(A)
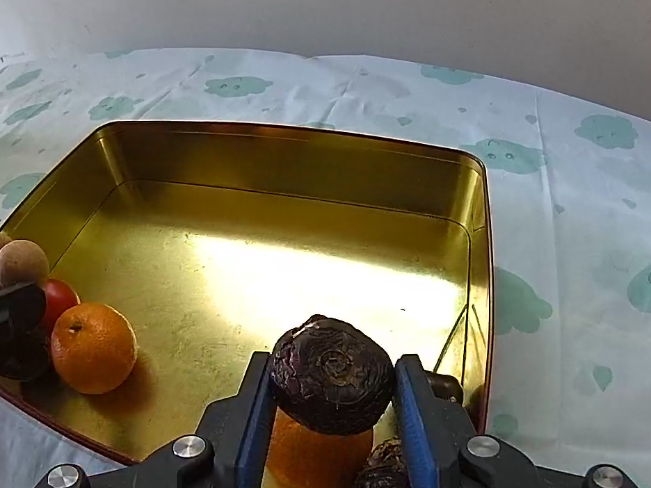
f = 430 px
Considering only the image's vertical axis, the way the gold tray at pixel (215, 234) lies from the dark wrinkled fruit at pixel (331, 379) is up.
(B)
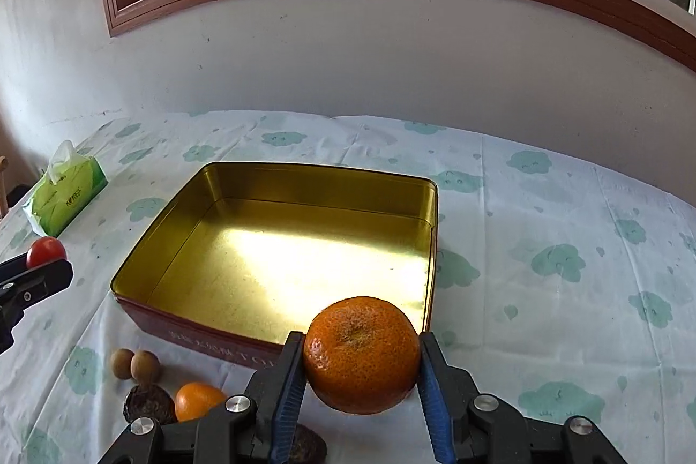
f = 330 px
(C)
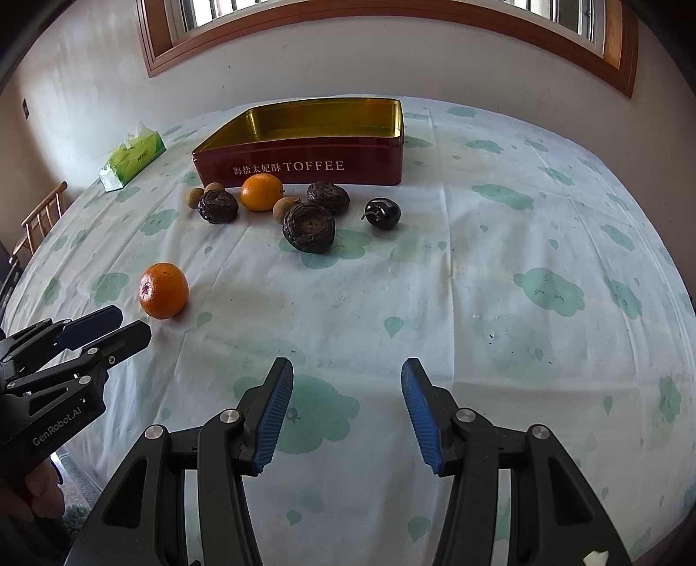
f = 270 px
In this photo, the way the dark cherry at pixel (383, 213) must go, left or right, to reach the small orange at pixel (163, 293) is left.
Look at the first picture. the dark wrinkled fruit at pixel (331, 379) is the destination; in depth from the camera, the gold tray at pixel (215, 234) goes closer
